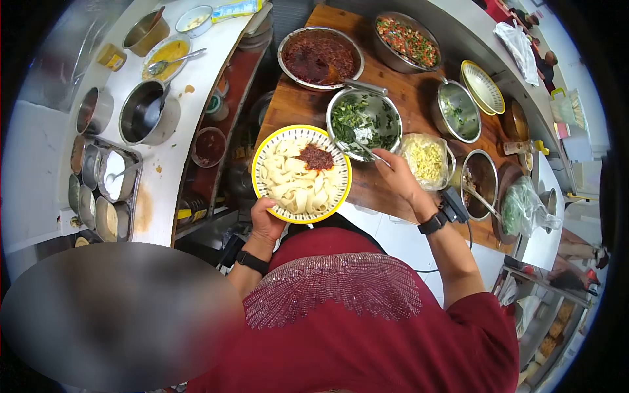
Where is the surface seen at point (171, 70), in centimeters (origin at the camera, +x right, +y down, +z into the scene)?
(-29.8, -28.6, 29.2)

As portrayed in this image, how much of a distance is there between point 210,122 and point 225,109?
93 mm

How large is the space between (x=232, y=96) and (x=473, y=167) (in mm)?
916

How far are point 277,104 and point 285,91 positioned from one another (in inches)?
1.51

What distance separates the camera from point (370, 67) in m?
0.45

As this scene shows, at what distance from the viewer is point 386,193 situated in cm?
49.8

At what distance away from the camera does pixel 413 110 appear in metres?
0.48

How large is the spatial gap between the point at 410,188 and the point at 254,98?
1.01 meters

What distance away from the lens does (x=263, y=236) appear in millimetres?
384

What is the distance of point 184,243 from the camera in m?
0.70

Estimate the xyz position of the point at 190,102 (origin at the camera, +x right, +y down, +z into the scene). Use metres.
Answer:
(-0.241, -0.202, 0.324)

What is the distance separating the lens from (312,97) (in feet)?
1.53

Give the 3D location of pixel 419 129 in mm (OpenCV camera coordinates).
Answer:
(322, -208, 487)

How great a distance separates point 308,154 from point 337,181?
0.08 metres

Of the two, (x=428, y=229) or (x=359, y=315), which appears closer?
(x=359, y=315)

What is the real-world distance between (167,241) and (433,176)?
0.66 meters

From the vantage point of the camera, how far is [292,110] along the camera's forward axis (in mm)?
459

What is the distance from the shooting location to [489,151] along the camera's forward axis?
0.49 m

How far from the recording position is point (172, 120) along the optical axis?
301mm
